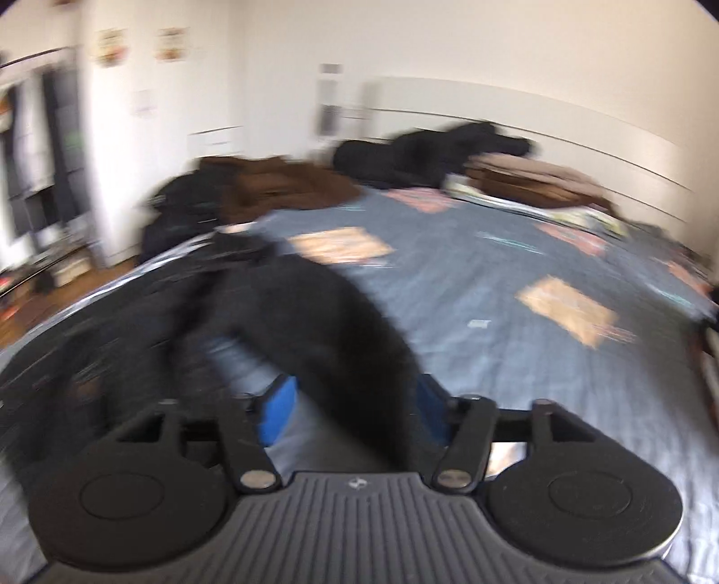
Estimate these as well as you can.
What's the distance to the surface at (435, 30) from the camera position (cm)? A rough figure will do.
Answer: 122 centimetres
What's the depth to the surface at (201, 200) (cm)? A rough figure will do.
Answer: 106 centimetres
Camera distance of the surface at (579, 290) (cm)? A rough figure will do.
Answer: 64 centimetres
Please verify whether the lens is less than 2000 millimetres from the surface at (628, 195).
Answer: Yes
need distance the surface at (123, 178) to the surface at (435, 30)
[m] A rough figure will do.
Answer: 1.83 metres
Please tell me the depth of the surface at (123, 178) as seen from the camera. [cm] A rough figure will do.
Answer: 145 centimetres
